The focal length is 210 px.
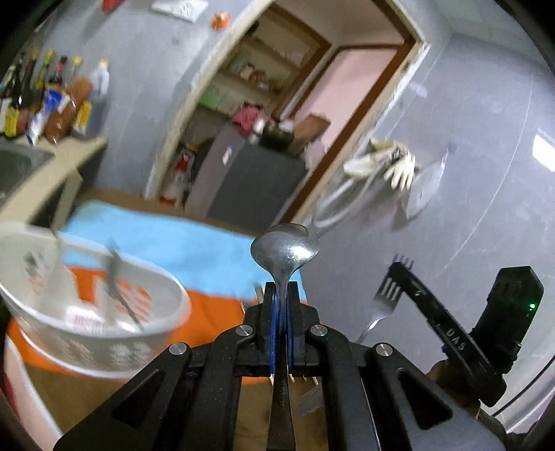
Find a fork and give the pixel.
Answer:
[387,295]

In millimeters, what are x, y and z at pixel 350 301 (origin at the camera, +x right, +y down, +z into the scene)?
(318, 302, 877)

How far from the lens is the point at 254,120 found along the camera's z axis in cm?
150.4

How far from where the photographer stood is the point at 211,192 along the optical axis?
1260 millimetres

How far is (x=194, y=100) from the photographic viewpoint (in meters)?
0.564

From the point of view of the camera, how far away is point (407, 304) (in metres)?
0.677

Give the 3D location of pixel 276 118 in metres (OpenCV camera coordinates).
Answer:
(-0.019, -1.088, 1.796)

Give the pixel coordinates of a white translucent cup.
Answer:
(104, 312)

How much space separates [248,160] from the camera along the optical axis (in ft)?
3.713

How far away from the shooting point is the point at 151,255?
29.2 centimetres

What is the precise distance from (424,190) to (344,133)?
49.8 centimetres

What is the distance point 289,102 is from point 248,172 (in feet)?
3.604

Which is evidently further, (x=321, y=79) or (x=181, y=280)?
(x=321, y=79)

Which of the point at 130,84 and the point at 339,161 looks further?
the point at 339,161

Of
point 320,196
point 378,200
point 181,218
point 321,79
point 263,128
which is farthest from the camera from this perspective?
point 321,79

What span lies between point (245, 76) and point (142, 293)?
2038 mm

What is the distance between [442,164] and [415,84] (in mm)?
505

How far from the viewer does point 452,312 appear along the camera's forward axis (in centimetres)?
52.0

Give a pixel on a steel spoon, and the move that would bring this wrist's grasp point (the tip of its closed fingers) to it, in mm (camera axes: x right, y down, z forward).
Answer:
[284, 245], offset (4, -27, 10)

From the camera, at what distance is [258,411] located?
0.194 metres
